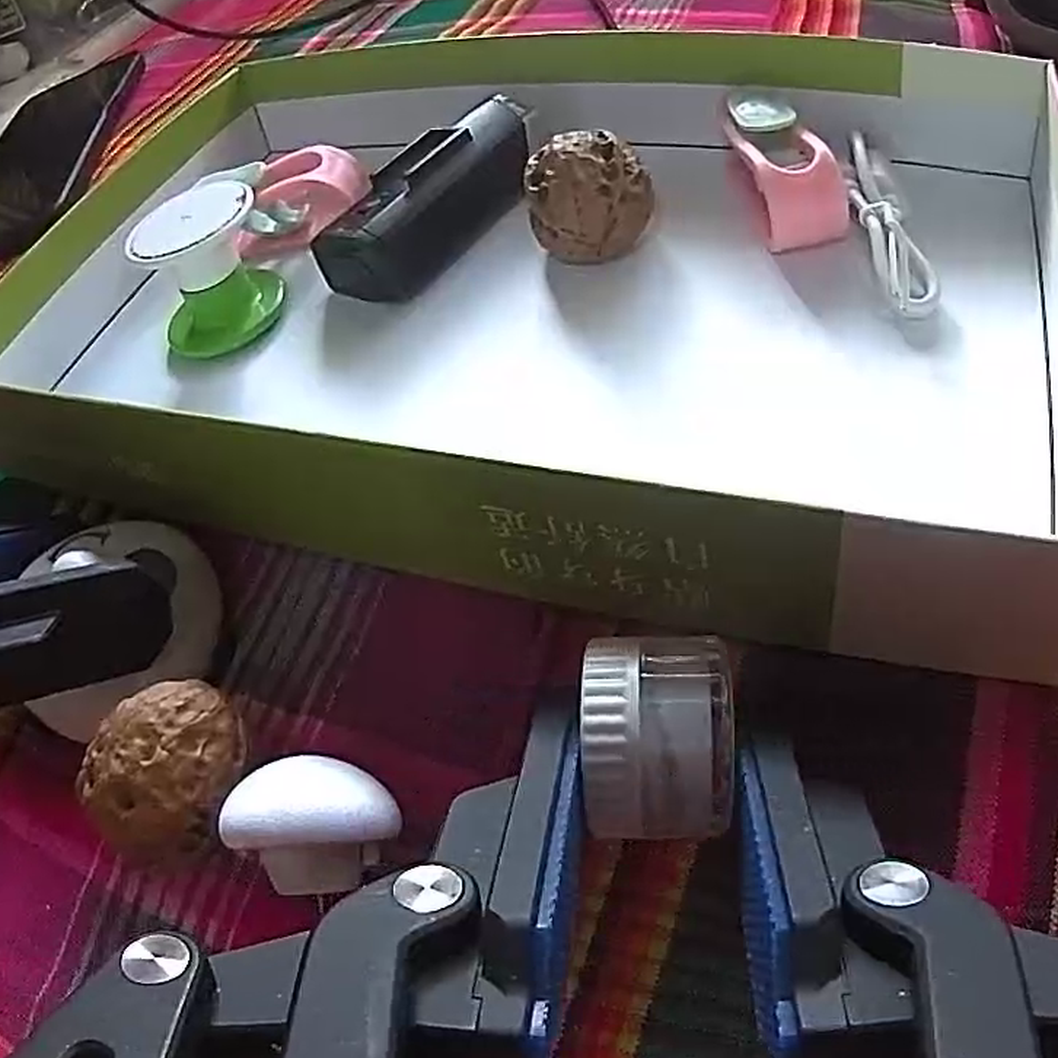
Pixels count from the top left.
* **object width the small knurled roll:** 1.9 centimetres
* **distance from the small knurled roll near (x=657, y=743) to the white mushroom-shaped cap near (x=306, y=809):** 4.6 centimetres
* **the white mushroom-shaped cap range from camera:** 10.5 centimetres
